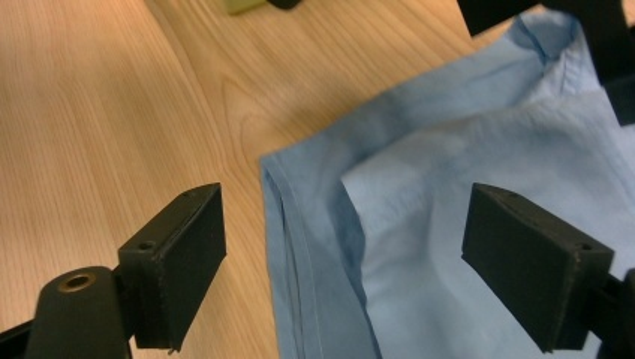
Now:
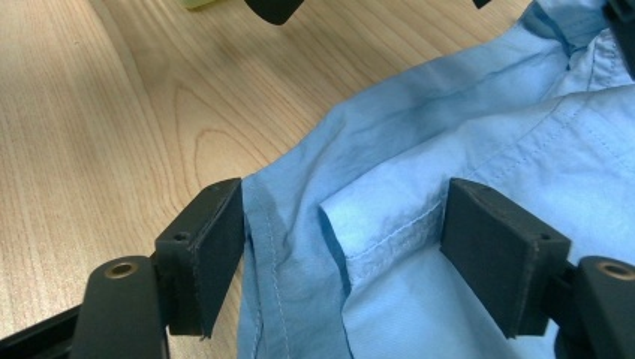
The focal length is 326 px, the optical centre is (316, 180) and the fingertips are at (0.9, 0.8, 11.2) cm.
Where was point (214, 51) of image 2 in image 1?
[252, 50]
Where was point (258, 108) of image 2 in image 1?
[290, 99]
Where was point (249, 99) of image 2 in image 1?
[282, 92]
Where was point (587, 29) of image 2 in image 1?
[558, 42]
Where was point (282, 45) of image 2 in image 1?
[308, 47]
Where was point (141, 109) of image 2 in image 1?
[196, 98]
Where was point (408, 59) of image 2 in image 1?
[413, 63]
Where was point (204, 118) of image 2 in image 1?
[247, 106]
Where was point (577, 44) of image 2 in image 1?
[550, 54]
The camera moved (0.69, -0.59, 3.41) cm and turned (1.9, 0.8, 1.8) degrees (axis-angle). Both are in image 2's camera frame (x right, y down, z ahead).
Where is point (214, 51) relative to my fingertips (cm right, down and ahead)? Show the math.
Match in image 1: (252, 50)
Lens distortion: small
With the camera's turn undone = (252, 50) rotated by (-1.9, -0.8, -1.8) degrees = (244, 64)
Shift in x = 244 - 214 = 30 px
Pixels from centre = 244 - 316 = -72 px
Depth = (focal length * move right - pixels from centre * move ahead) / shift = (326 * 0.69 - (-72) * 3.41) / 30 = (224.94 - (-245.52)) / 30 = 470.46 / 30 = 15.7 cm
Right of the camera = (x - centre x) * depth / focal length = (214 - 316) * 15.7 / 326 = -4.9 cm
Down from the camera = (y - centre y) * depth / focal length = (51 - 180) * 15.7 / 326 = -6.2 cm
From the fingertips = (right, down, depth) - fingertips = (-4.9, -6.2, 15.7) - (0.9, 0.8, 11.2) = (-5.8, -7.0, 4.5) cm
Is that point where the fingertips would close? no
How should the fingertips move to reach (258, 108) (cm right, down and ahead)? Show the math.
Match in image 1: (290, 99)
Lens distortion: small
With the camera's turn undone = (290, 99) rotated by (-1.9, -0.8, -1.8) degrees = (283, 111)
Shift in x = 283 - 258 = 25 px
Pixels from centre = 283 - 316 = -33 px
Depth = (focal length * move right - pixels from centre * move ahead) / shift = (326 * 0.69 - (-33) * 3.41) / 25 = (224.94 - (-112.53)) / 25 = 337.47 / 25 = 13.5 cm
Right of the camera = (x - centre x) * depth / focal length = (258 - 316) * 13.5 / 326 = -2.4 cm
Down from the camera = (y - centre y) * depth / focal length = (108 - 180) * 13.5 / 326 = -3.0 cm
From the fingertips = (right, down, depth) - fingertips = (-2.4, -3.0, 13.5) - (0.9, 0.8, 11.2) = (-3.3, -3.8, 2.3) cm
Is that point where the fingertips would close? no
